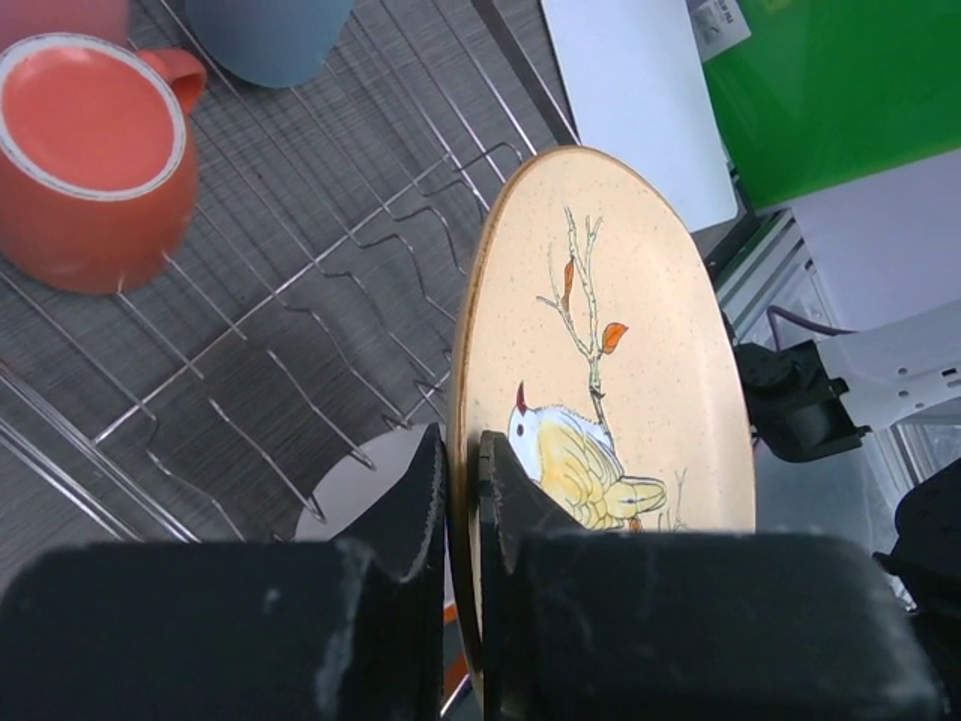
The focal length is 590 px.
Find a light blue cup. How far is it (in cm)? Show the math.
Position in the image: (275, 44)
Edge pixels: (201, 44), (334, 44)
Span in pixels = 334 − 201 = 133 px
Actual span ≈ 7.1 cm
Distance from the camera = focal length × actual span / span in pixels = 590 × 7.1 / 133 = 31.5 cm
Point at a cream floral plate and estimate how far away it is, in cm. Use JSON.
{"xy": [592, 353], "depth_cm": 20.6}
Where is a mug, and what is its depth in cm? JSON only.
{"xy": [98, 150], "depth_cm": 19.5}
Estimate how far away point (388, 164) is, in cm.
40.3
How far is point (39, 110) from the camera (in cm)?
18.7
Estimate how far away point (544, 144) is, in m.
0.486
